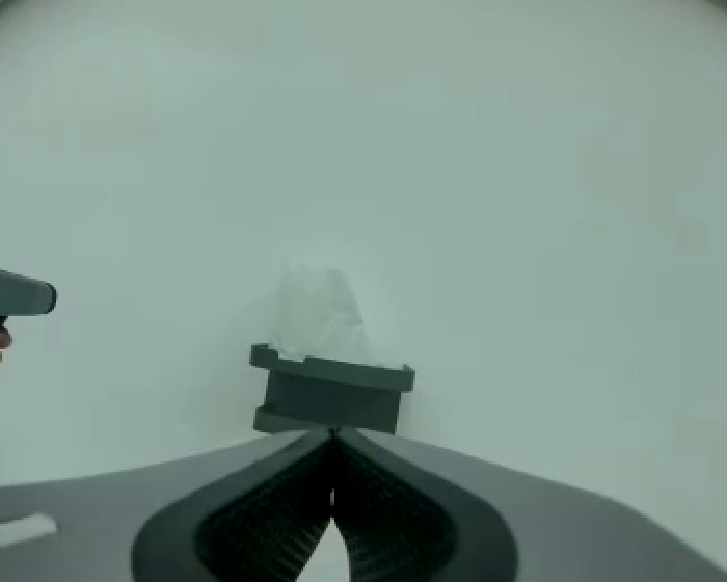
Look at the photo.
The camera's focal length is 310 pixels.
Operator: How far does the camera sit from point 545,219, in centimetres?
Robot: Approximately 43.2 cm.
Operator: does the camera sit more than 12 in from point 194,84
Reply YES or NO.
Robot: YES.
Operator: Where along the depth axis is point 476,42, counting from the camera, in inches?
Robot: Approximately 18.9 in.
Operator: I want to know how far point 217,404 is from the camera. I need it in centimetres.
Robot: Approximately 40.5 cm.
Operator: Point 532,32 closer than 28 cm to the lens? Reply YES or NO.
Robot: NO.
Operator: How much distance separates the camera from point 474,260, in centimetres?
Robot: Approximately 42.8 cm.
